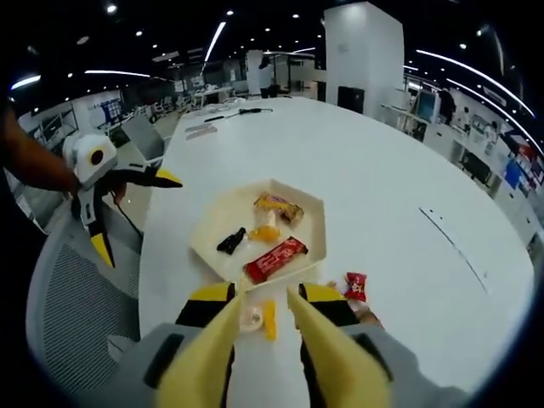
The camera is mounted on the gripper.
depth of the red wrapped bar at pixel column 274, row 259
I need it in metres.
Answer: 0.233 m.
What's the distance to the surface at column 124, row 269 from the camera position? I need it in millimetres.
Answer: 231 mm.
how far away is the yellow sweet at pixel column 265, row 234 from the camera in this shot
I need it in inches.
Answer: 10.6 in.
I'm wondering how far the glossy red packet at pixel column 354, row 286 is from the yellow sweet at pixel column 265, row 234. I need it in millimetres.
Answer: 150 mm.
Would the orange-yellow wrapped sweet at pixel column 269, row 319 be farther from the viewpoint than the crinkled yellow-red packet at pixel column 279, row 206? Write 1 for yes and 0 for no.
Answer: 0
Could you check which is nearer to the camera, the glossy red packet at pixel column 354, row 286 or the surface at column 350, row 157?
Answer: The glossy red packet at pixel column 354, row 286.
